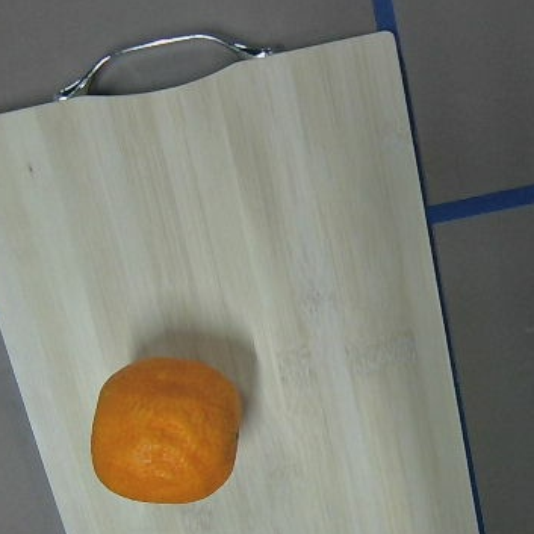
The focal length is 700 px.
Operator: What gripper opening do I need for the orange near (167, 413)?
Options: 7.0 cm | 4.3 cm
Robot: 7.0 cm
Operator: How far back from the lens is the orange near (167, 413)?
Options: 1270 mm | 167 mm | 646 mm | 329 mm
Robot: 329 mm
